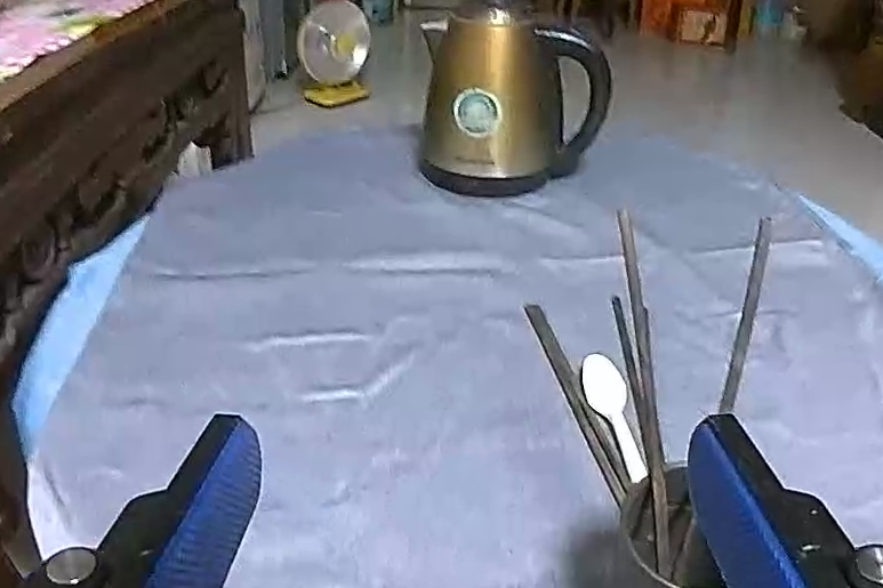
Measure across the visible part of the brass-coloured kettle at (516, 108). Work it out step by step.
Physical size: about 20.5 cm
Endpoints: (516, 2), (516, 193)
Size in the image = 193 - 2 = 191 px
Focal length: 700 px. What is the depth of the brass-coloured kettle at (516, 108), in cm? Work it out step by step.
Depth = focal length * physical size / size in the image = 700 * 20.5 / 191 = 75.1 cm
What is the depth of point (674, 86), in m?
3.207
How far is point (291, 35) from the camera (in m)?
3.109
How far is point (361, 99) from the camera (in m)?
2.770
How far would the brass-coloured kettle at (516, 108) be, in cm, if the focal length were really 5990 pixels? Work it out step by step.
Depth = focal length * physical size / size in the image = 5990 * 20.5 / 191 = 642.9 cm
